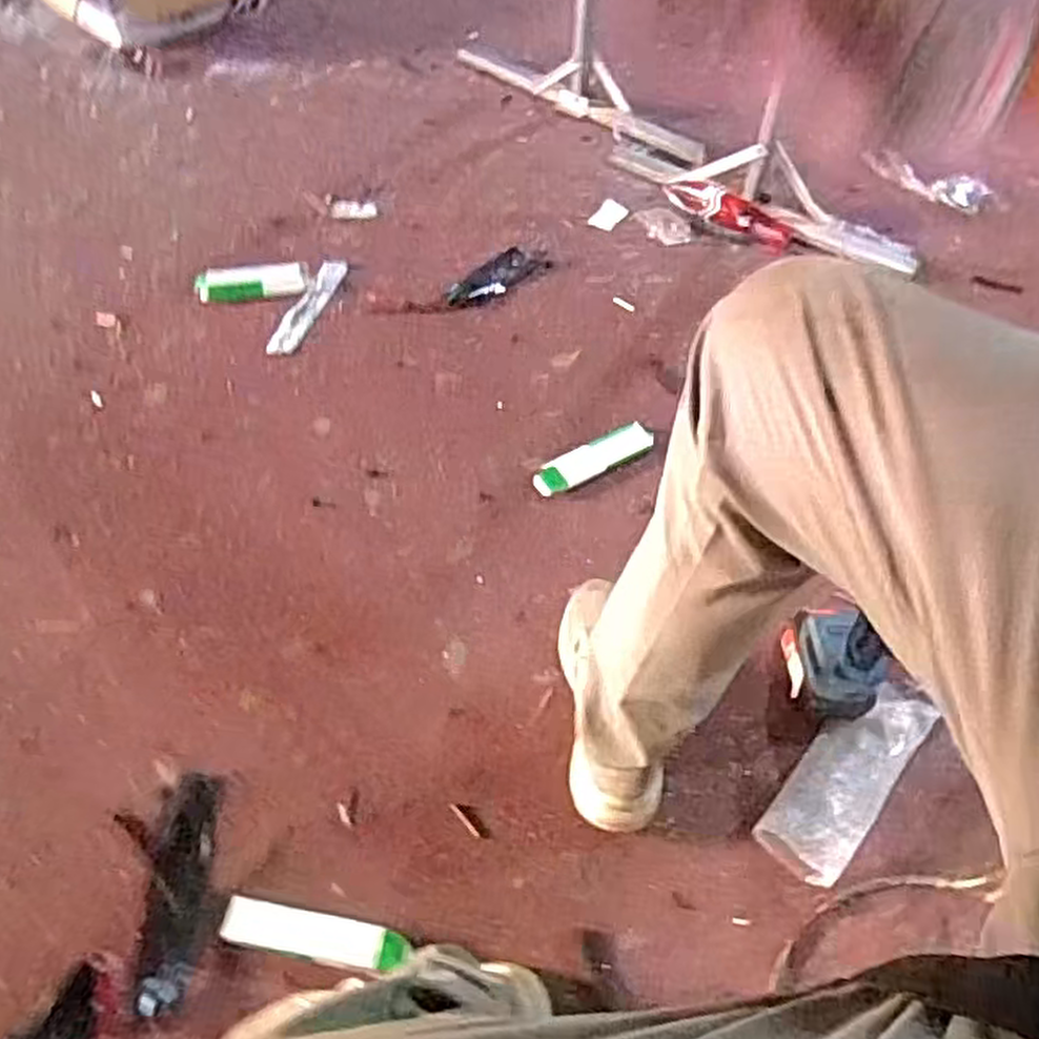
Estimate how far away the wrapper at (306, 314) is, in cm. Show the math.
Edge pixels: (339, 261), (274, 356)
Actual span ~ 18.0 cm
Span in pixels = sqrt((339 - 274)**2 + (356 - 261)**2) = 115 px
Focal length ~ 830 px
Distance = focal length * actual span / span in pixels = 830 * 18.0 / 115 = 129.9 cm
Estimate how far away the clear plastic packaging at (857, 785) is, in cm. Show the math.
Edge pixels: (908, 691), (788, 871)
Actual span ~ 23.0 cm
Span in pixels = sqrt((908 - 788)**2 + (871 - 691)**2) = 216 px
Distance = focal length * actual span / span in pixels = 830 * 23.0 / 216 = 88.4 cm
